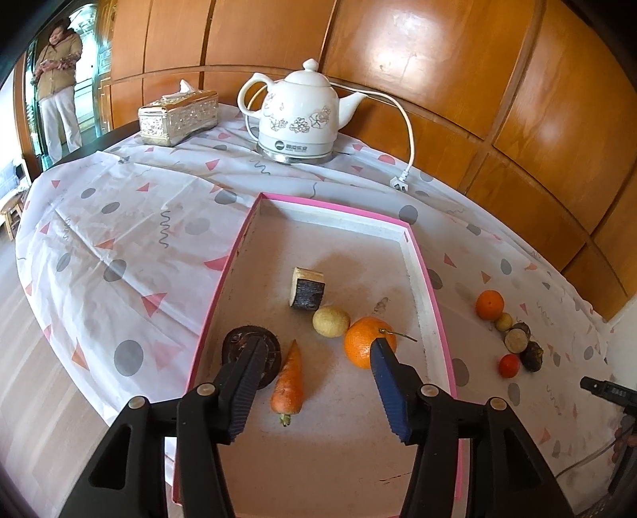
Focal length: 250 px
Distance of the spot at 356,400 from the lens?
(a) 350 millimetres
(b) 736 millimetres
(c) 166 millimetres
(c) 166 millimetres
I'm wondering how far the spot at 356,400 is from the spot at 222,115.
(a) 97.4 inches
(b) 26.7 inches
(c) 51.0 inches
(b) 26.7 inches
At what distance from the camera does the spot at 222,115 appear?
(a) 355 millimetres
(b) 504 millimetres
(b) 504 millimetres
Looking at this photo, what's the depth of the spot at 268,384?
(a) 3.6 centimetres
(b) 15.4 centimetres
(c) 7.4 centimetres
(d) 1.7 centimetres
(b) 15.4 centimetres
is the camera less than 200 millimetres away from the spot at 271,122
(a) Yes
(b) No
(b) No
